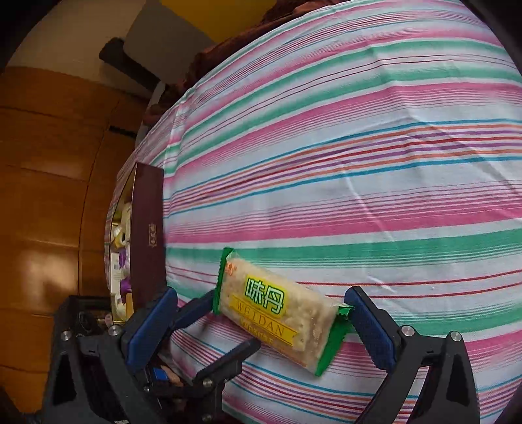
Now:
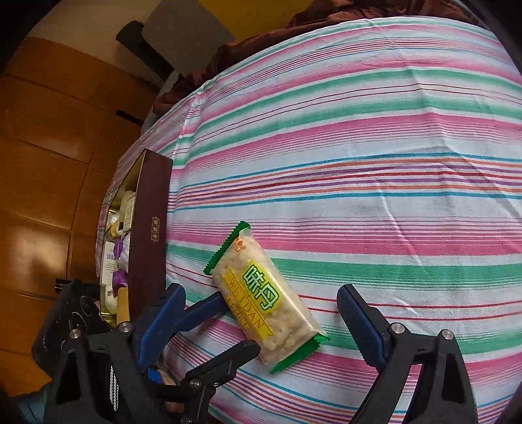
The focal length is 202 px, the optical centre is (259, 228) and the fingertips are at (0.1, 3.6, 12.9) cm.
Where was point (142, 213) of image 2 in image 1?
[138, 222]
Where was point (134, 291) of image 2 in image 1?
[136, 295]
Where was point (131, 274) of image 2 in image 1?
[132, 279]
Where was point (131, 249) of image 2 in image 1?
[131, 257]
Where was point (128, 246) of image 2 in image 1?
[129, 255]
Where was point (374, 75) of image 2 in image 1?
[336, 60]
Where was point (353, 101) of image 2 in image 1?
[316, 89]
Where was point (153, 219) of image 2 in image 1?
[150, 226]
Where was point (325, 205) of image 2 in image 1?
[293, 193]
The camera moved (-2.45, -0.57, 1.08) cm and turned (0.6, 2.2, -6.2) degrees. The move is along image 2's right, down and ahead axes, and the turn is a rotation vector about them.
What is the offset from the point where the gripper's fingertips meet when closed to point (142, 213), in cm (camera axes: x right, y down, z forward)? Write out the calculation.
Same point in image 1: (138, 222)
Lens distortion: too large to triangulate
Depth ≈ 22.9 cm
Right of the camera ≈ -15.3 cm
Down from the camera ≈ -1.9 cm
From the fingertips = (right, down, depth) − fingertips = (-15.3, -1.9, 22.9) − (0.1, 3.6, 12.9) = (-15.4, -5.5, 10.0) cm
Is that point where the fingertips would close? no
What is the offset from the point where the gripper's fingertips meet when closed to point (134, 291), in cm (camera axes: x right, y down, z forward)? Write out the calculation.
Same point in image 1: (136, 295)
Lens distortion: too large to triangulate
Depth ≈ 19.3 cm
Right of the camera ≈ -14.6 cm
Down from the camera ≈ 7.4 cm
From the fingertips = (right, down, depth) − fingertips = (-14.6, 7.4, 19.3) − (0.1, 3.6, 12.9) = (-14.7, 3.8, 6.4) cm
Is that point where the fingertips would close? no
